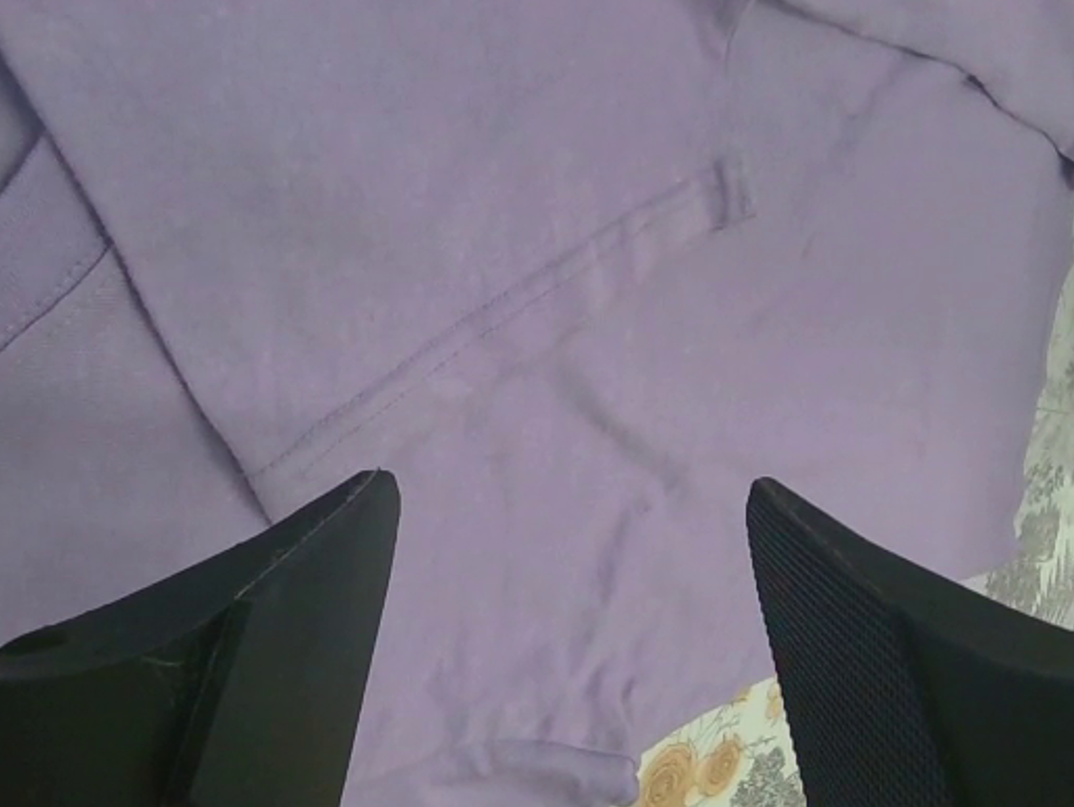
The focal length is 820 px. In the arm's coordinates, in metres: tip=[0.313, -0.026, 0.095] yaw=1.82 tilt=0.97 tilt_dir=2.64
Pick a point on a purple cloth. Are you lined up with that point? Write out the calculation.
Purple cloth: pixel (383, 174)
Spot straight below the gripper: (347, 410)
Offset right in the picture ≈ 0.014 m
Offset up in the picture ≈ 0.057 m
Picture right, in the arm's axes = (cos(yaw), sin(yaw)) = (cos(1.82), sin(1.82)) = (-0.247, 0.969)
Picture up, in the arm's axes = (-sin(yaw), cos(yaw)) = (-0.969, -0.247)
Move = offset right × picture right + offset up × picture up = 0.014 × (-0.247, 0.969) + 0.057 × (-0.969, -0.247) = (-0.059, -0.001) m
Target = tip + move = (0.313, -0.026) + (-0.059, -0.001) = (0.254, -0.027) m
Distance to move = √((-0.059)² + (-0.001)²) = 0.059 m
Lined up (within 0.02 m)? 0.059 ≥ 0.02, so no
